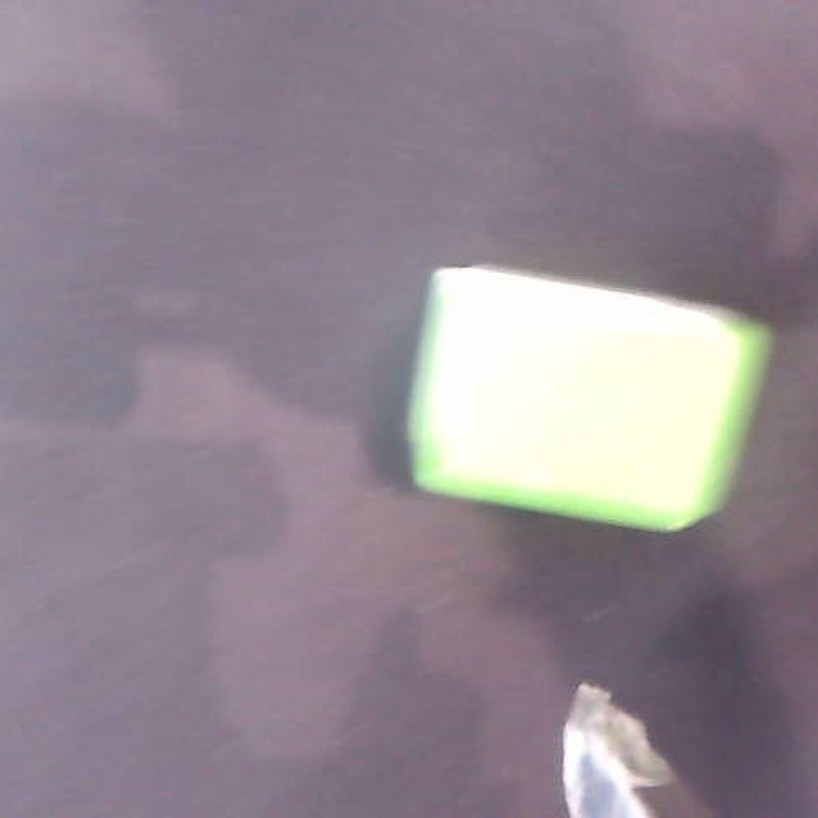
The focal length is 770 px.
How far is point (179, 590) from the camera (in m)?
0.19
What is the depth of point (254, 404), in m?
0.17
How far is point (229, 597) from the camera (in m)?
0.19
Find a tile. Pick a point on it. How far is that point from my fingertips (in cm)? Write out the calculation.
Where the fingertips would meet: pixel (260, 721), depth ≈ 9.5 cm
Tile: pixel (578, 397), depth ≈ 12.3 cm
Forward = object depth - fingertip depth = 12.3 - 9.5 = 2.8 cm
Right of the fingertips ≈ 4.8 cm
Down from the fingertips ≈ -4.0 cm
Straight-line distance = √(forward² + right² + down²) = √(2.8² + 4.8² + (-4.0)²) = 6.8 cm
